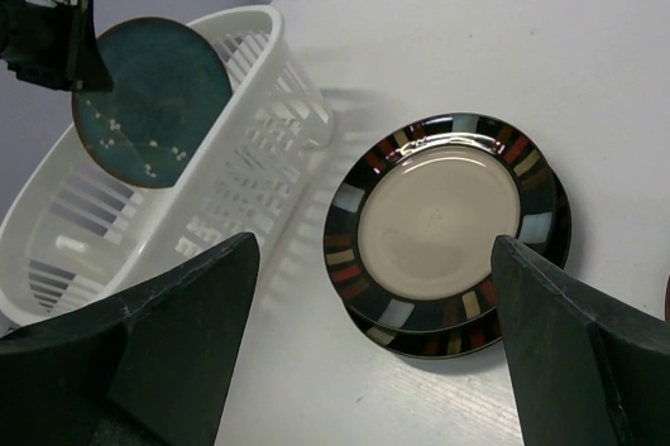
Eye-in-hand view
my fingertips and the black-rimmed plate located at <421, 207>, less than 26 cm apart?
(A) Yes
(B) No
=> (B) No
